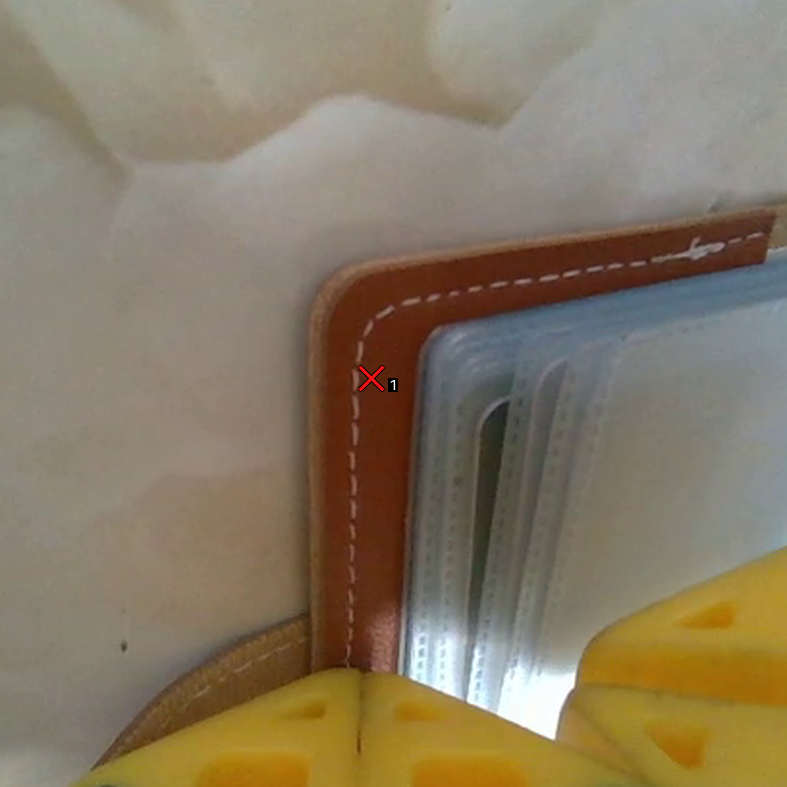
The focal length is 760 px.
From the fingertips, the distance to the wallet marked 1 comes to 4.5 centimeters.
